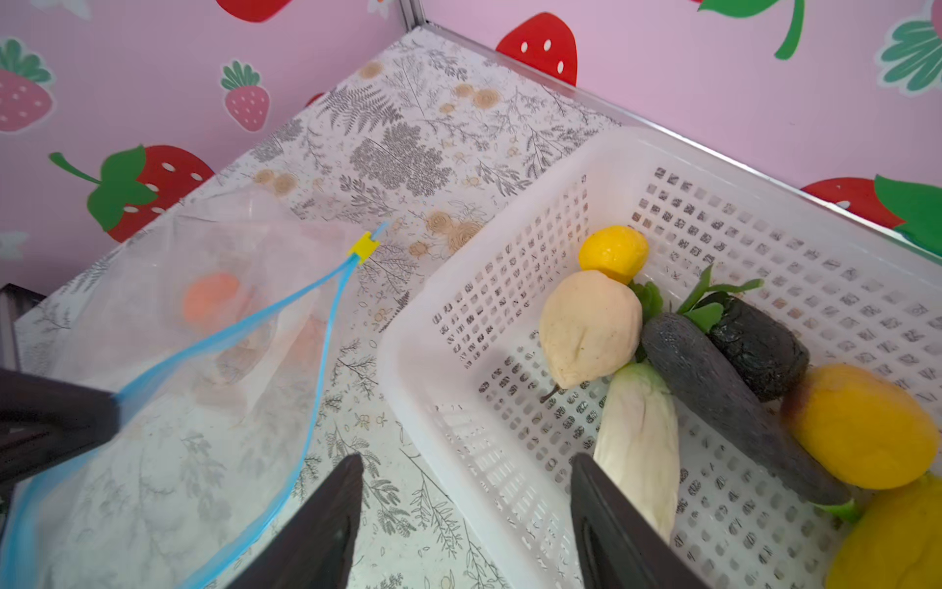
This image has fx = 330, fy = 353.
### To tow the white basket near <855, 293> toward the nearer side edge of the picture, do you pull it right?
yes

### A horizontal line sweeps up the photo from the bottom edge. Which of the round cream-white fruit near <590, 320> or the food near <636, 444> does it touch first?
the food

